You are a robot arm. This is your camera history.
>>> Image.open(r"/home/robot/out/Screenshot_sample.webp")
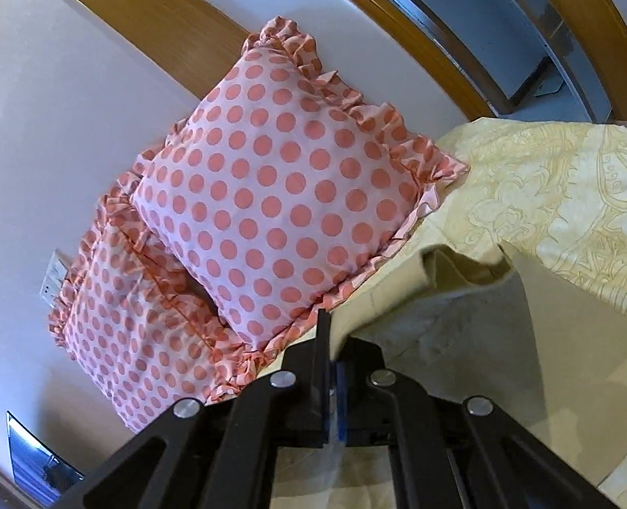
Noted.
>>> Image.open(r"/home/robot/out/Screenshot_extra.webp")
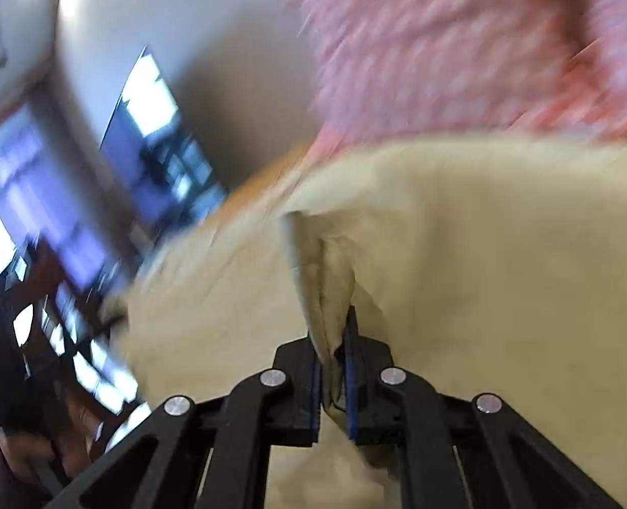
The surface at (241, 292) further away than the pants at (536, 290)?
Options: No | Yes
Yes
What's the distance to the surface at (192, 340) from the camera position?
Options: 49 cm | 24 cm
24 cm
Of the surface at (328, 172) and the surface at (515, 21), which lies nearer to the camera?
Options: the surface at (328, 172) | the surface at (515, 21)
the surface at (515, 21)
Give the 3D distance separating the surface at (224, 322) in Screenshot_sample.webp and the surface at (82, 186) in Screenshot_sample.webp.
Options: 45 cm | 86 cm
45 cm
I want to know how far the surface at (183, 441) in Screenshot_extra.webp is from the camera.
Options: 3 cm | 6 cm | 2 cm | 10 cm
6 cm
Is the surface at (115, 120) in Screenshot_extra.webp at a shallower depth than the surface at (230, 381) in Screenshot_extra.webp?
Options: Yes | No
No
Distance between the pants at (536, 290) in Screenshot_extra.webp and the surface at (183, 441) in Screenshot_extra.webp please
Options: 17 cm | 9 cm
17 cm
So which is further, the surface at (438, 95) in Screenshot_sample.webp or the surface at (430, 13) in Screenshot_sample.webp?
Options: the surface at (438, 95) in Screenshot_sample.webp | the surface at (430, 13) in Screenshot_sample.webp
the surface at (430, 13) in Screenshot_sample.webp
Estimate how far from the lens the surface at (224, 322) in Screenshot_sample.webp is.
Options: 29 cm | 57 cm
57 cm
